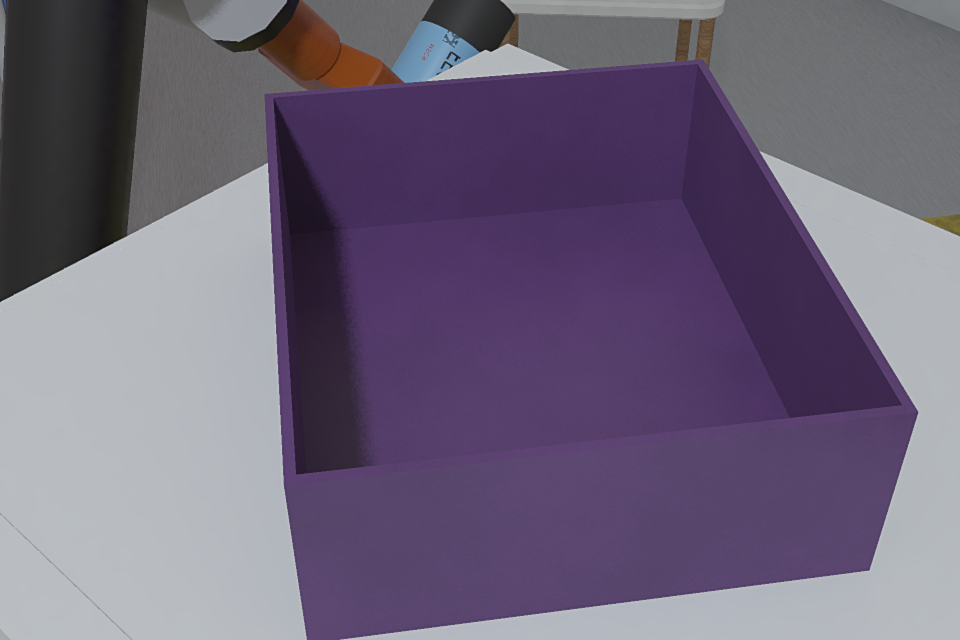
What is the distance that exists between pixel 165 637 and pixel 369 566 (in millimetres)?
52

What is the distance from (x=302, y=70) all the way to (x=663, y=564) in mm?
609

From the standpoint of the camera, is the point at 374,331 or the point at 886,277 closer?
the point at 374,331

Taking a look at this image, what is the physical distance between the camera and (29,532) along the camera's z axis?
300 mm

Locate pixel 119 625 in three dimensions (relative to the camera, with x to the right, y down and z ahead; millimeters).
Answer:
(-80, 68, 279)

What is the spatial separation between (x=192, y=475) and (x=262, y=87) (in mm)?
2777

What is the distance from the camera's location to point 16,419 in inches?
12.98

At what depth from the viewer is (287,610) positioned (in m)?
0.282

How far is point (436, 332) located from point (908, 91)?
2.866 metres

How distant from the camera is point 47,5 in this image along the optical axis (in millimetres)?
632

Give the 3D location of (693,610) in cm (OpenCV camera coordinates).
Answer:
(4.8, 6.5, 28.2)

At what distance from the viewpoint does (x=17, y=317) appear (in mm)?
362

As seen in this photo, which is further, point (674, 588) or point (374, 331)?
point (374, 331)

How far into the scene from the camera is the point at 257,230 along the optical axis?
0.395 meters

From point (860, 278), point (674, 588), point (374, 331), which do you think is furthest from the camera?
point (860, 278)

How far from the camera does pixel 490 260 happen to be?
0.377 metres

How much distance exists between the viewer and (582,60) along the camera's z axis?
3.090 meters

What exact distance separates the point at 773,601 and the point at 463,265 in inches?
5.55

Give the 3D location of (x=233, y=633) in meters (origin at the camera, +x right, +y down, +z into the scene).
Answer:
(-0.055, 0.069, 0.278)

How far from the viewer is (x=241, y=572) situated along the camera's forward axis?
11.45 inches

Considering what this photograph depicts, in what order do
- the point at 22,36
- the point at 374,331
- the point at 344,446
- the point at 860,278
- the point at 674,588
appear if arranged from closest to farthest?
the point at 674,588, the point at 344,446, the point at 374,331, the point at 860,278, the point at 22,36

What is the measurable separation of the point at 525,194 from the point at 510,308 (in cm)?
4.9
